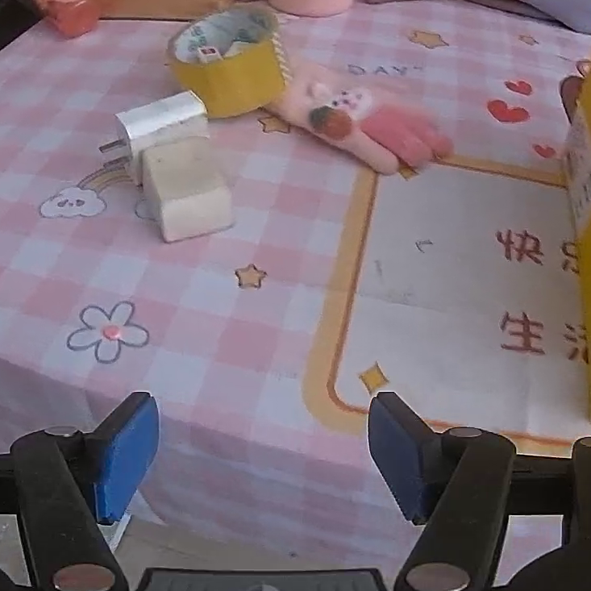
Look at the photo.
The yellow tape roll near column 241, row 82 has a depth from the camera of 386 mm.
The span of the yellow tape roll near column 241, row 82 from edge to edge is 73 mm.
